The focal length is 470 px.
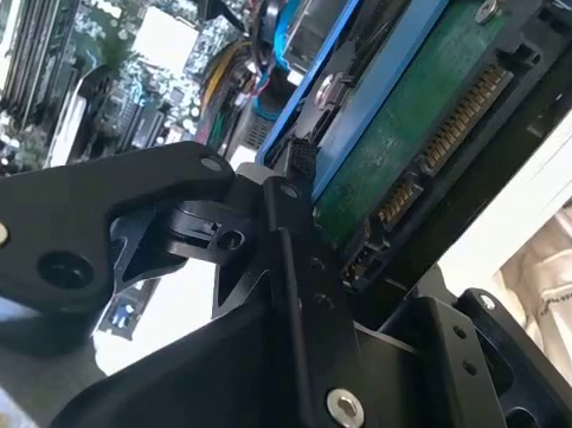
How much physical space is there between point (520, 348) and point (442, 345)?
0.027 m

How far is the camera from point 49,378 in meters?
0.064

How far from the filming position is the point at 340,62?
0.159 meters

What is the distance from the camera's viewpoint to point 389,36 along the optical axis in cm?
12.8

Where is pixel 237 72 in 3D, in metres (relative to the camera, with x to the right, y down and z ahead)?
(-0.040, -0.117, 0.387)

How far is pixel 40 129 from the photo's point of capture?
0.446m

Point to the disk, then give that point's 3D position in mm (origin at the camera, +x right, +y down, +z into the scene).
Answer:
[411,121], at (28, -21, 104)

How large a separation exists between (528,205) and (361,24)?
438 mm

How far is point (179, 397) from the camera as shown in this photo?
0.063 m

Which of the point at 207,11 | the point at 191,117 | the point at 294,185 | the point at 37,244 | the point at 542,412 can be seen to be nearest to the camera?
the point at 37,244

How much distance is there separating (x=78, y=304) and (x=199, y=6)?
0.202 m

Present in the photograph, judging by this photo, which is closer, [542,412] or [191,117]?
[542,412]

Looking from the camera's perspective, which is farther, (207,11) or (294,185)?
(207,11)

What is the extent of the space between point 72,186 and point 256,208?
4.1 centimetres

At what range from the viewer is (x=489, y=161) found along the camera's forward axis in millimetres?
89

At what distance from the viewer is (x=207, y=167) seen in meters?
0.106

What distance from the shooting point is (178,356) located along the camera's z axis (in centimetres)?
6.9

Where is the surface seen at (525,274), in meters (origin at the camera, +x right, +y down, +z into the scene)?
(0.358, 0.091, 0.680)
